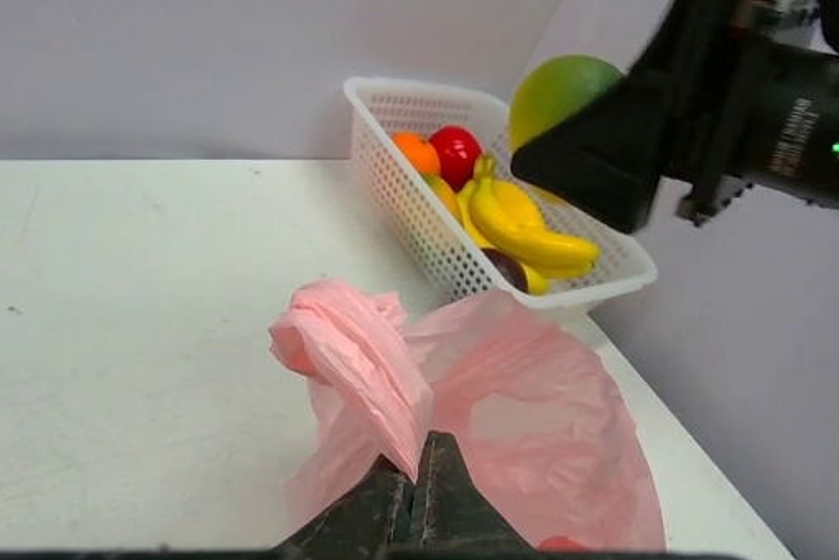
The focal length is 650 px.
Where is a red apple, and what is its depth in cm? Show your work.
Position in the image: (456, 147)
Opposite edges: (434, 133), (472, 171)
Size in pixels = √((472 − 434)² + (171 − 133)²) = 54 px
Actual size ≈ 6.5 cm
Distance from the camera = focal length × actual size ÷ size in pixels = 650 × 6.5 ÷ 54 = 78.2 cm
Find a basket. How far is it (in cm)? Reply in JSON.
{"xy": [390, 106], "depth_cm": 74.6}
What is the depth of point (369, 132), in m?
0.67
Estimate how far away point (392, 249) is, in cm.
71.5
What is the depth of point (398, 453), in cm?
12.0
